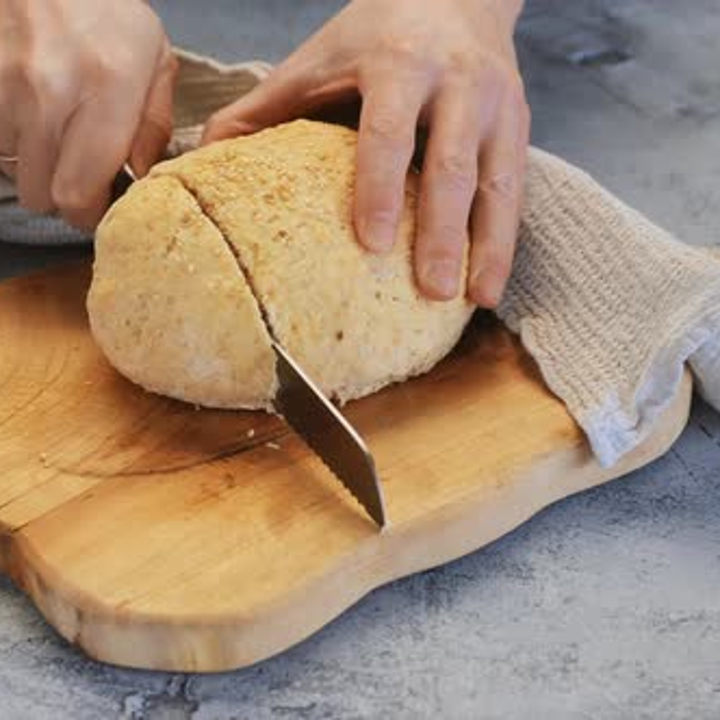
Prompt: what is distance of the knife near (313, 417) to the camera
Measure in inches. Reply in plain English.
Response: From where the picture was taken, the knife near (313, 417) is about 34.7 inches away.

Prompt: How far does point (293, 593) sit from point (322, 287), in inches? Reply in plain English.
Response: Measured point to point, point (322, 287) and point (293, 593) are 5.5 inches apart.

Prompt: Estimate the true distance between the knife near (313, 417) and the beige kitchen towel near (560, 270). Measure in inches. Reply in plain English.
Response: The Euclidean distance from the knife near (313, 417) to the beige kitchen towel near (560, 270) measures 6.2 inches.

